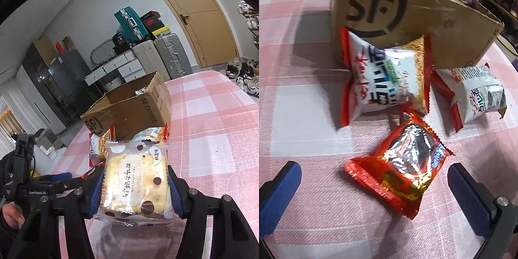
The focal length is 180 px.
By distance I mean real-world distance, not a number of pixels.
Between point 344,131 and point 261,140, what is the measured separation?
9.3 centimetres

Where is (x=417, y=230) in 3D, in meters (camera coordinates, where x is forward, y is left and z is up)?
(0.158, -0.031, -0.104)

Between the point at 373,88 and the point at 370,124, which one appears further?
the point at 370,124

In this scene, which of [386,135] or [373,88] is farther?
[386,135]

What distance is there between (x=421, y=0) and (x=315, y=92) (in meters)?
0.16

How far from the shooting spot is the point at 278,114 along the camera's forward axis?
0.552ft

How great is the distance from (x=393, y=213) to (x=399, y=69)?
5.43 inches

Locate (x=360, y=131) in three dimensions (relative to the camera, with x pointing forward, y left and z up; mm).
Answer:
(189, 29, -3)

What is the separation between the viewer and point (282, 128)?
16.4 cm

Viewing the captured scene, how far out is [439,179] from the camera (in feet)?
0.62

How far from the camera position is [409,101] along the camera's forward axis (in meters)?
0.18

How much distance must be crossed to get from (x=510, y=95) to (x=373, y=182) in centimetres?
36.1

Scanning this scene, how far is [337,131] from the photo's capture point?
0.596ft

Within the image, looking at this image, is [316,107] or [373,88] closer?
[373,88]

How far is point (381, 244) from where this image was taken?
14.3cm

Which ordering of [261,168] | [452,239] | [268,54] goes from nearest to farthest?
[261,168] → [452,239] → [268,54]

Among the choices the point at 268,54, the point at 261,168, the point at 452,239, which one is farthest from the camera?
the point at 268,54

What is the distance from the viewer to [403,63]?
0.16 metres

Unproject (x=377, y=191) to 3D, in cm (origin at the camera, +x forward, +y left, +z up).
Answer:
(15.0, 0.9, -5.5)

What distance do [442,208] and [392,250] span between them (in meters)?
0.07

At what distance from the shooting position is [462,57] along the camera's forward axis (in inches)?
9.52

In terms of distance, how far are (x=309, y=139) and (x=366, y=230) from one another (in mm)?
107

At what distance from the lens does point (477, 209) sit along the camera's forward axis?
75mm
